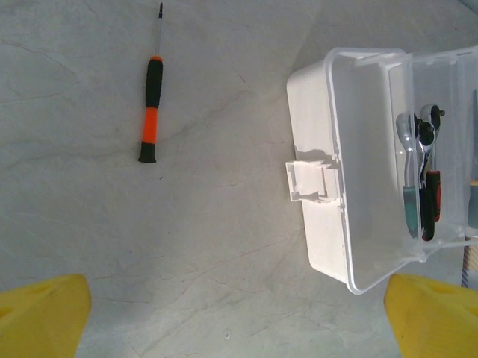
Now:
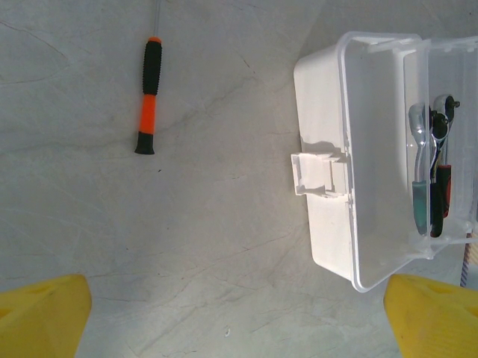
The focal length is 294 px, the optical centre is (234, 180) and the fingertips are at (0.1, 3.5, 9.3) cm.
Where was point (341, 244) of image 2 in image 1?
[336, 247]
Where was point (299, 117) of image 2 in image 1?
[292, 127]
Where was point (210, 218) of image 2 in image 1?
[210, 223]
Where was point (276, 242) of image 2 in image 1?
[273, 247]
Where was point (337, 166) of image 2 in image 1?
[328, 172]
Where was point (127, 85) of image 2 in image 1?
[131, 100]
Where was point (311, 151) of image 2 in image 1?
[304, 159]
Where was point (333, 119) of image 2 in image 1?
[323, 128]
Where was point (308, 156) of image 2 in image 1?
[302, 163]
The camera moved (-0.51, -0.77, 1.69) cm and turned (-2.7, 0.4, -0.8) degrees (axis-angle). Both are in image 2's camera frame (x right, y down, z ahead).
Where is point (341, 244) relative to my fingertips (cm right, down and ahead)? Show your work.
Same point in image 1: (336, 247)
Lens distortion: small
Corrected for the turn = (336, 247) rotated by (2.7, -0.4, 0.8) degrees = (332, 234)
Disparity in y = 234 - 244 = -10 px
Pixels from centre = 234 - 180 = 54 px
Depth = (focal length · move down - pixels from centre · move ahead) / disparity = (294 · (-0.77) - 54 · 1.69) / (-10) = (-226.38 - 91.26) / (-10) = -317.64 / (-10) = 31.8 cm
Right of the camera = (x - centre x) · depth / focal length = (341 - 234) · 31.8 / 294 = 11.6 cm
Down from the camera = (y - centre y) · depth / focal length = (244 - 180) · 31.8 / 294 = 6.9 cm
Offset = (right, down, depth) - fingertips = (11.6, 6.9, 31.8) - (0.1, 3.5, 9.3) = (11.5, 3.4, 22.5) cm
Between the fingers? no
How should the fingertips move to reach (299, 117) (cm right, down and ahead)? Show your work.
Same point in image 1: (292, 127)
Lens distortion: small
Corrected for the turn = (292, 127) rotated by (2.7, -0.4, 0.8) degrees = (291, 113)
Disparity in x = 291 - 299 = -8 px, too small to triangulate
Estimated depth ≈ 32.9 cm
Right of the camera = (x - centre x) · depth / focal length = (299 - 234) · 32.9 / 294 = 7.3 cm
Down from the camera = (y - centre y) · depth / focal length = (117 - 180) · 32.9 / 294 = -7.0 cm
Offset = (right, down, depth) - fingertips = (7.3, -7.0, 32.9) - (0.1, 3.5, 9.3) = (7.2, -10.5, 23.6) cm
Between the fingers? no
